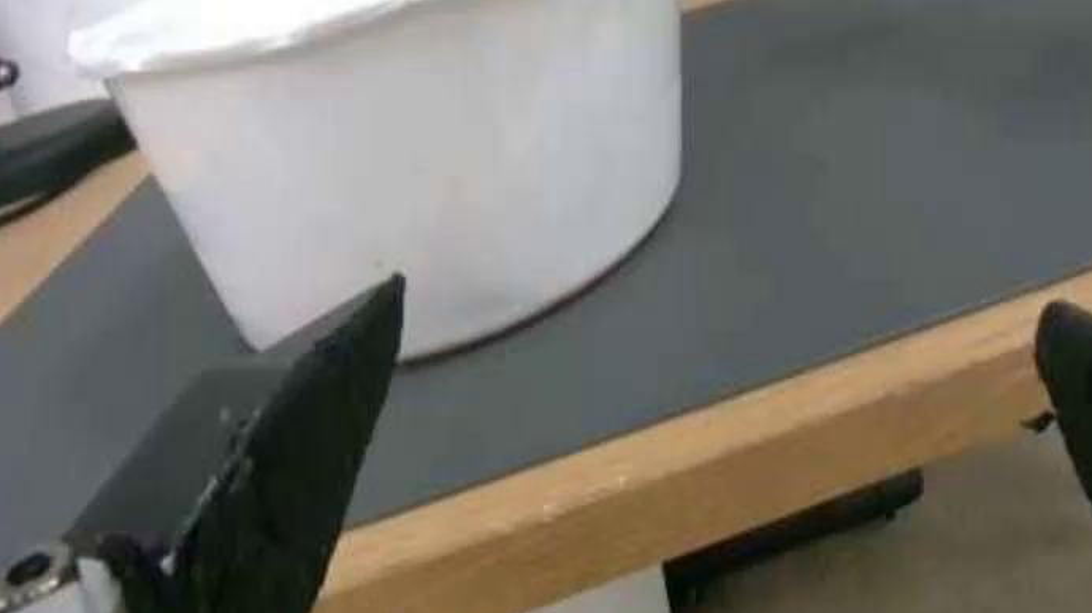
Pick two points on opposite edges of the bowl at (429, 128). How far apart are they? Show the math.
True span ~ 18.4 cm
Endpoints: (179, 219), (680, 38)
Span in pixels = sqrt((680 - 179)**2 + (219 - 38)**2) = 533 px
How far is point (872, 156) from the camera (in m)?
0.331
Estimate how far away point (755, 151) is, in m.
0.361
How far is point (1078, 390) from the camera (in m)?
0.110
